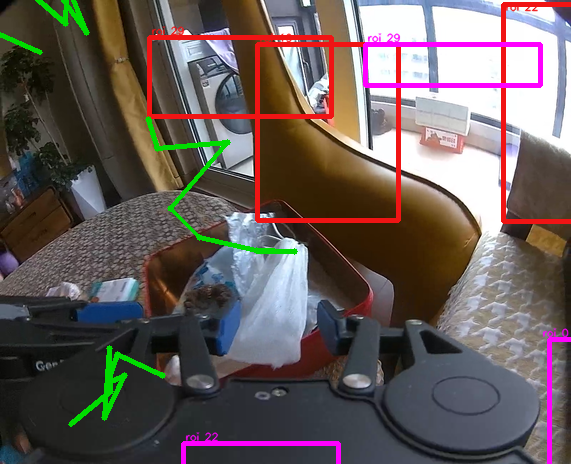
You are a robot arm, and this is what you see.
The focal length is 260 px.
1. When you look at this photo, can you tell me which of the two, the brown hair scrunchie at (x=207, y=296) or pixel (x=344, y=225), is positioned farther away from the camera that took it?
pixel (x=344, y=225)
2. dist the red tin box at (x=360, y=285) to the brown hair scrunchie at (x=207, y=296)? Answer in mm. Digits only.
135
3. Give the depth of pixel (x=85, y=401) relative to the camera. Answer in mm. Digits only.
40
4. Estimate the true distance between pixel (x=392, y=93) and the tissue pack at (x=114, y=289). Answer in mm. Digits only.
2359
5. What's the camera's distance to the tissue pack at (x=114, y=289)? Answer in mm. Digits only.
308
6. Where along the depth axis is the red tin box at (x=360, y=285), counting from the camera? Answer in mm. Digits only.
201
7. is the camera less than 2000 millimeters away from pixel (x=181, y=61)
Yep.
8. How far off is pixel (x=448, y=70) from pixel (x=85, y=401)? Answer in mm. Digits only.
2331
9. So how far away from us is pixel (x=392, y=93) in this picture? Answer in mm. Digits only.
1856
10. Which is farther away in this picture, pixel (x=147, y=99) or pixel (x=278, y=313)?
pixel (x=147, y=99)
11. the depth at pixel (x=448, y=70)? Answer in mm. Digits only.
1400
